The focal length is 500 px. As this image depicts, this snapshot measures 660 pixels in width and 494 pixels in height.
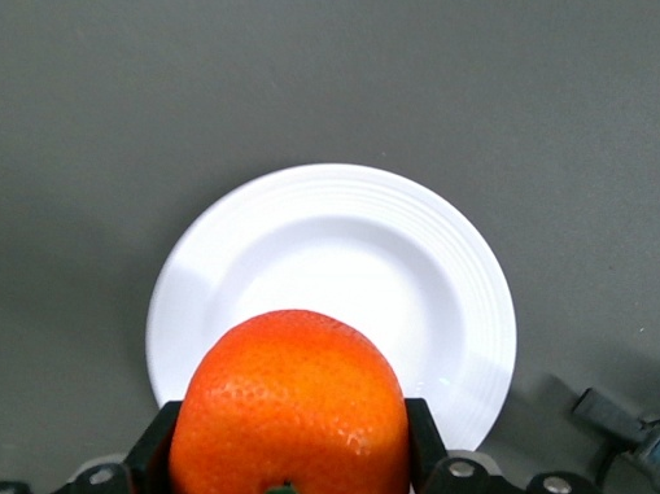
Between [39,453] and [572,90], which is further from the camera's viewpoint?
[39,453]

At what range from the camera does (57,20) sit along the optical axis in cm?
30.0

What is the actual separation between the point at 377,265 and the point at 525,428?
0.520 feet

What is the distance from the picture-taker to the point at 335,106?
312 mm

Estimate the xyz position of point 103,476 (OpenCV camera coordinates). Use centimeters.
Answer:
(-5.1, 5.1, 11.1)

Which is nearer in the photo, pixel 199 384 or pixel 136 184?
pixel 199 384

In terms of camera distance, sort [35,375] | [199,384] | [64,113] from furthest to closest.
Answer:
[35,375] → [64,113] → [199,384]

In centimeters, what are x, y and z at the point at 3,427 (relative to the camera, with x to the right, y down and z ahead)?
(-22.0, 12.1, 33.4)

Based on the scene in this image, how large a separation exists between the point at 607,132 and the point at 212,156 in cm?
25.1

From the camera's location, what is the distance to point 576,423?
346 mm

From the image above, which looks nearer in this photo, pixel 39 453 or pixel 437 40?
pixel 437 40

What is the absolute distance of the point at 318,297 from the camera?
0.321 m

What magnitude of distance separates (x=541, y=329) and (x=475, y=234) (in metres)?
0.098

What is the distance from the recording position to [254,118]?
31.2 centimetres

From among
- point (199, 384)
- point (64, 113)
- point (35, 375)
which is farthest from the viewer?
point (35, 375)

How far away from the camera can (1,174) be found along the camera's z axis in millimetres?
311

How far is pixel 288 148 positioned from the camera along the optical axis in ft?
1.033

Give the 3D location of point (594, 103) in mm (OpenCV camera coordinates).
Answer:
(167, -91, 317)

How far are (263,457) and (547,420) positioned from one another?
0.292m

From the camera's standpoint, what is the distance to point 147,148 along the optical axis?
312mm

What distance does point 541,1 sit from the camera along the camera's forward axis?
307 millimetres
